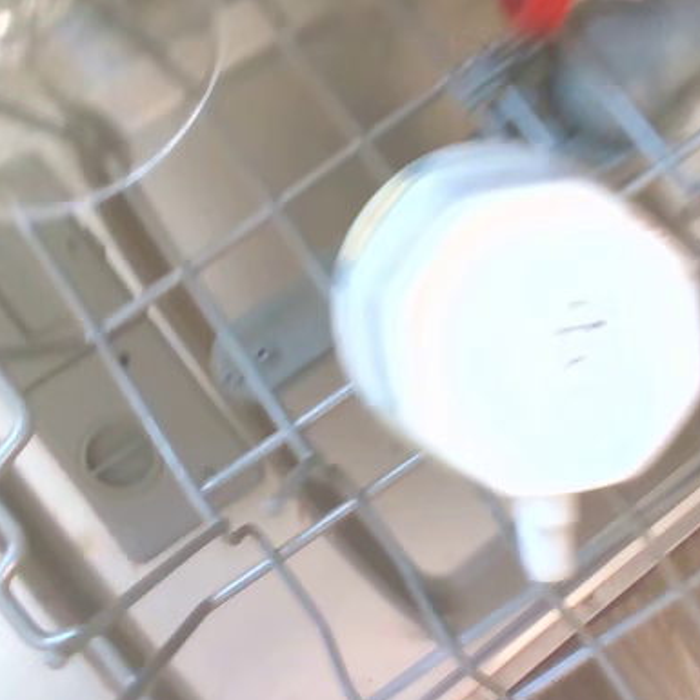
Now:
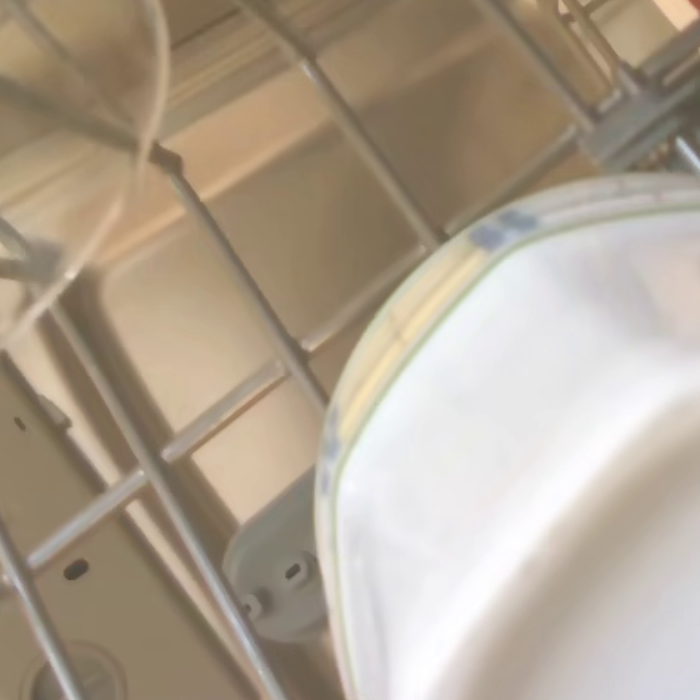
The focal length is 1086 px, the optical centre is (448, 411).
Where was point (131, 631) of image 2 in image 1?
[164, 409]
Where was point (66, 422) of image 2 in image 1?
[103, 245]
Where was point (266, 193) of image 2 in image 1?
[259, 69]
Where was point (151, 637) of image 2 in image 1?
[180, 414]
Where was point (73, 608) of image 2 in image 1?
[117, 389]
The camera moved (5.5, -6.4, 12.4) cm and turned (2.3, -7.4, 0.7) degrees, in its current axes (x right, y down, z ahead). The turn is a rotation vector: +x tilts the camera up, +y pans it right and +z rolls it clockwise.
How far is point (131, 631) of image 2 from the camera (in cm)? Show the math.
In image 1: (164, 409)
Lens distortion: small
Corrected for the turn = (164, 409) rotated by (-2.3, 7.4, -0.7) degrees = (310, 455)
Shift in x = 310 - 131 = 179 px
Pixels from centre = 310 - 448 = -138 px
Depth = (focal length × move right - pixels from centre × move ahead) / shift = (1086 × 5.5 - (-138) × 12.4) / 179 = (5973 - (-1711.2)) / 179 = 7684.2 / 179 = 42.9 cm
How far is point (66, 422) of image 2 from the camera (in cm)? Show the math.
In image 1: (103, 245)
Lens distortion: small
Corrected for the turn = (103, 245) rotated by (-2.3, 7.4, -0.7) degrees = (252, 297)
Shift in x = 252 - 66 = 186 px
Pixels from centre = 252 - 448 = -196 px
Depth = (focal length × move right - pixels from centre × move ahead) / shift = (1086 × 5.5 - (-196) × 12.4) / 186 = (5973 - (-2430.4)) / 186 = 8403.4 / 186 = 45.2 cm
